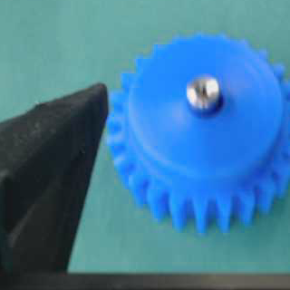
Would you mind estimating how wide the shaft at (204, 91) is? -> 1.3 cm
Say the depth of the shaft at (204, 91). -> 21.6 cm
